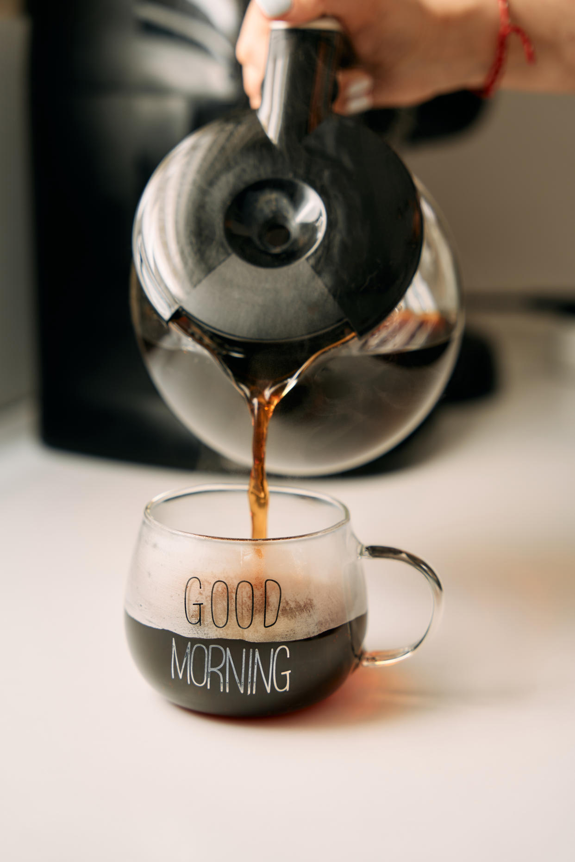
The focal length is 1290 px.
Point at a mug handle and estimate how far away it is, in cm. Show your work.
Location: (434, 594)
Endpoints: (399, 660), (408, 552)
Span in pixels = √((408 - 399)² + (660 - 552)²) = 108 px
Actual span ≈ 4.4 cm
Depth = focal length × actual span / span in pixels = 1290 × 4.4 / 108 = 52.6 cm
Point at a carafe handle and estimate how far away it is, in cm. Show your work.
Location: (299, 78)
Endpoints: (280, 147), (320, 18)
Span in pixels = √((320 - 280)² + (147 - 18)²) = 135 px
Actual span ≈ 5.5 cm
Depth = focal length × actual span / span in pixels = 1290 × 5.5 / 135 = 52.6 cm
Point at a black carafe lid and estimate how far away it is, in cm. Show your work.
Location: (282, 210)
Endpoints: (212, 332), (341, 34)
Span in pixels = √((341 - 212)² + (332 - 34)²) = 325 px
Actual span ≈ 12.5 cm
Depth = focal length × actual span / span in pixels = 1290 × 12.5 / 325 = 49.6 cm
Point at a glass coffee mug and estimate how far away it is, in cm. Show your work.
Location: (252, 599)
Endpoints: (128, 596), (438, 604)
Span in pixels = √((438 - 128)² + (604 - 596)²) = 310 px
Actual span ≈ 12.0 cm
Depth = focal length × actual span / span in pixels = 1290 × 12.0 / 310 = 49.9 cm
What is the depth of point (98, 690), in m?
0.536
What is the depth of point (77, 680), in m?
0.545
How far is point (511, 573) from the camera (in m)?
0.671
